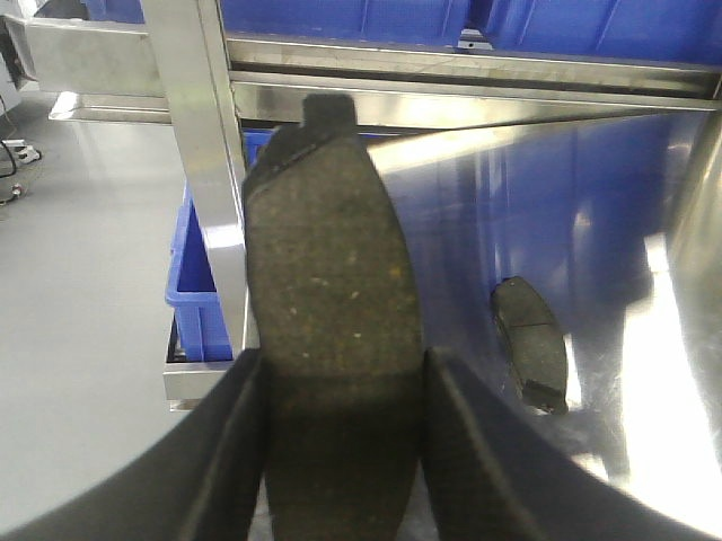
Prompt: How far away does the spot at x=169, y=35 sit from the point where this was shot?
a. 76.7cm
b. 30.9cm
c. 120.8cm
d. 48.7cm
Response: d. 48.7cm

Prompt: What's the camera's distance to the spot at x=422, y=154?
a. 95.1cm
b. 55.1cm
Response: b. 55.1cm

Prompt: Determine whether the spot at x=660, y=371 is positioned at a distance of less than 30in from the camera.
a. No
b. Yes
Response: b. Yes

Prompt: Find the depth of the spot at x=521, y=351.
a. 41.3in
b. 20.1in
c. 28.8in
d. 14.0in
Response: d. 14.0in

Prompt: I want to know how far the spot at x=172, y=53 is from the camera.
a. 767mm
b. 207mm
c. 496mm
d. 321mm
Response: c. 496mm

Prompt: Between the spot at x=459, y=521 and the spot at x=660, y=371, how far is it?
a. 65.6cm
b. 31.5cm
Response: b. 31.5cm

